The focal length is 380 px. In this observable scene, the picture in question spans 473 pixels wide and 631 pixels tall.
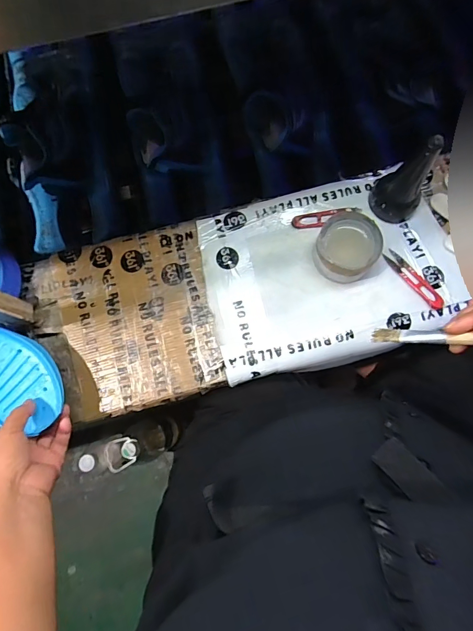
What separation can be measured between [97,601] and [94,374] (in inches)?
34.52

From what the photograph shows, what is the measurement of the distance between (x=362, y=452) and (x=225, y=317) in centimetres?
26.3

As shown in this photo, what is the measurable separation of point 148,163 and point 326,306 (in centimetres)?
36.3

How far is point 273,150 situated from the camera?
2.045ft

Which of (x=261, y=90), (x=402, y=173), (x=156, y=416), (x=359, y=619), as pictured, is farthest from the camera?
(x=156, y=416)

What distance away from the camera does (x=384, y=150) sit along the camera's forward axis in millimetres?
661

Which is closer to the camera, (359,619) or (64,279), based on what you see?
(359,619)

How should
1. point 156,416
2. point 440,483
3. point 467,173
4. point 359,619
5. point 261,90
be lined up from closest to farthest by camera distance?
point 359,619
point 440,483
point 467,173
point 261,90
point 156,416

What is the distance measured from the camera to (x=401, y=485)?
0.29 meters

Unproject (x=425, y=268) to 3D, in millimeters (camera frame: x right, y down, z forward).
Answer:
(271, -68, 540)

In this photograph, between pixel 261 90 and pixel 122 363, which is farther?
pixel 261 90

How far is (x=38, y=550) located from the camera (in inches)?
13.99

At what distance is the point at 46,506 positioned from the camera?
0.38 meters

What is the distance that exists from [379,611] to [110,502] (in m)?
1.14

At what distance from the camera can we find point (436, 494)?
0.936ft

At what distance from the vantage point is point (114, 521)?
113.7 cm

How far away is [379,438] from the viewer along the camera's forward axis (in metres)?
0.34

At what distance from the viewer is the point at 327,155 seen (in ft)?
2.12

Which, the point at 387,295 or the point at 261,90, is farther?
the point at 261,90

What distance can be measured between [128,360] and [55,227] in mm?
282

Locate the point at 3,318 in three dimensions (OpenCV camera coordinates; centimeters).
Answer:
(-27.0, 0.3, 45.3)

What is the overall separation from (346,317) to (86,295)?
0.37 m

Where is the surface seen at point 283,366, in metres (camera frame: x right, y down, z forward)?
(0.063, 0.068, 0.519)
